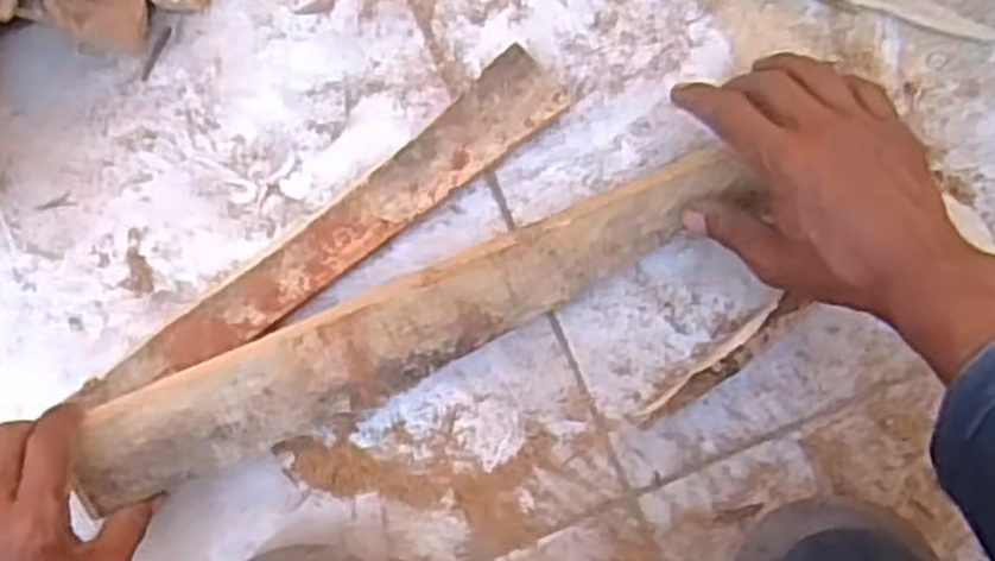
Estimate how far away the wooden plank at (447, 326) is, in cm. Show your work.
Opposite edges: (74, 476), (755, 186)
True size ≈ 39.0 cm
Size in pixels = √((755 - 74)² + (476 - 186)²) = 740 px
Focal length ≈ 940 px
Distance from the camera = focal length × true size / size in pixels = 940 × 39.0 / 740 = 49.5 cm
